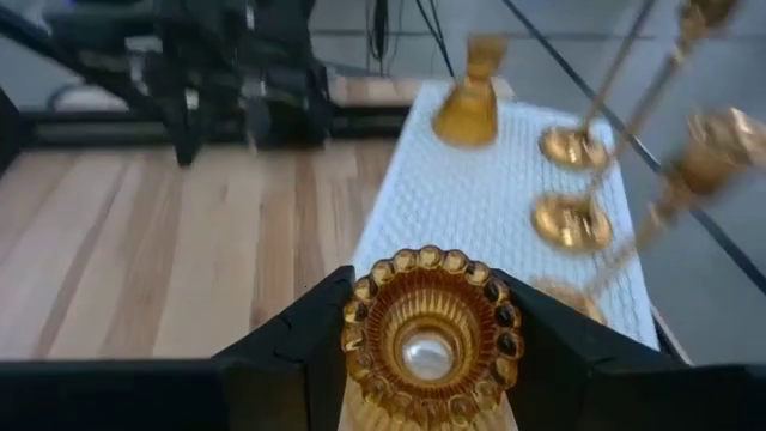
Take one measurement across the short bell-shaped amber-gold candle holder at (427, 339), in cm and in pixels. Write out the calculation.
True size ≈ 3.7 cm
Edges: (342, 338), (521, 338)
Size in pixels = 521 − 342 = 179 px
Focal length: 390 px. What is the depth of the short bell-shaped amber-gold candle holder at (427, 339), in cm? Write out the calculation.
Depth = focal length × true size / size in pixels = 390 × 3.7 / 179 = 8.1 cm
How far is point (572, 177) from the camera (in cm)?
37.3
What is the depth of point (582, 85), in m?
2.583
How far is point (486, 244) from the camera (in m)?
0.308
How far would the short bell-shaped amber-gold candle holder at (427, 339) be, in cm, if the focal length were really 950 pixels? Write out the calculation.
Depth = focal length × true size / size in pixels = 950 × 3.7 / 179 = 19.6 cm
